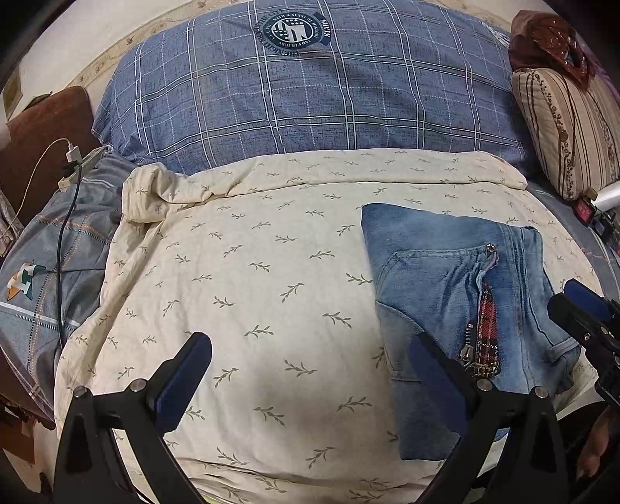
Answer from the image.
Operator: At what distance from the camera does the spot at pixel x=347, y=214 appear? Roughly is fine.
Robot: ~30 cm
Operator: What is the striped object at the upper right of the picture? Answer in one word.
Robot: Pillow
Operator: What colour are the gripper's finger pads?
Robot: Dark blue
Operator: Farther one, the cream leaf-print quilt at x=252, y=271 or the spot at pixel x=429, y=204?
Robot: the spot at pixel x=429, y=204
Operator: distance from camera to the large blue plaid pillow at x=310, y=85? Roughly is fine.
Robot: ~37 cm
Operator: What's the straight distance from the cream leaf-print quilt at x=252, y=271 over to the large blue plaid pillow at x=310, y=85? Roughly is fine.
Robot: ~38 cm
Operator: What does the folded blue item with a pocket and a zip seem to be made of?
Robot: Denim
